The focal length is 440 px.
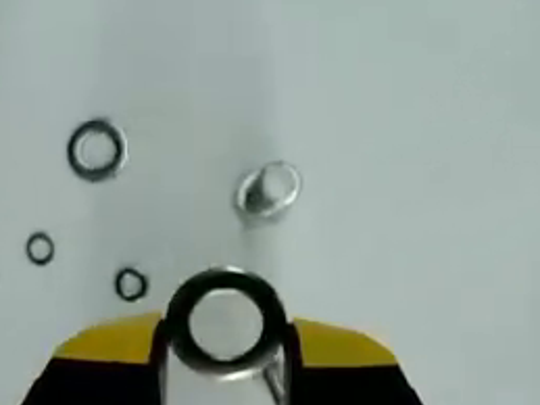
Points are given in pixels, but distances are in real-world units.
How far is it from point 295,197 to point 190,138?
6.6cm

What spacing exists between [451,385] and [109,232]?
227mm

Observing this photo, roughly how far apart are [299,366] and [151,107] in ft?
0.612

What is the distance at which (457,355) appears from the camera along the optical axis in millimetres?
251

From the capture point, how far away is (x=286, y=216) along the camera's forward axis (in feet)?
0.797

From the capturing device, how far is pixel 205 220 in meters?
0.237

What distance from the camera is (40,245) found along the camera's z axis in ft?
0.730

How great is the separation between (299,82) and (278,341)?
0.541 ft

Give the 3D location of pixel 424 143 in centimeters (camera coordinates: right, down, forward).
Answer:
(9.5, -3.3, 25.9)

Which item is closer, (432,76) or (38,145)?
(38,145)

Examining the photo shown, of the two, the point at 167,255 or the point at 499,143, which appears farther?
the point at 499,143

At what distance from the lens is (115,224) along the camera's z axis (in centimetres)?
23.0

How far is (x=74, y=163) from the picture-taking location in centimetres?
22.8

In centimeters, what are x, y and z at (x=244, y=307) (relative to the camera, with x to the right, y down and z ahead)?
(-1.2, 5.7, 23.6)

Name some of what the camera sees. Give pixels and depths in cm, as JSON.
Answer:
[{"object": "large bolt", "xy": [267, 191], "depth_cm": 22.1}, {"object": "large washer", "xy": [226, 320], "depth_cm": 23.4}]

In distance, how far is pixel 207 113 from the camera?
0.242 metres

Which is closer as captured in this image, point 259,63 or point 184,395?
point 184,395

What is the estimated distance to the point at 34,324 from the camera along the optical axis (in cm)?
21.8
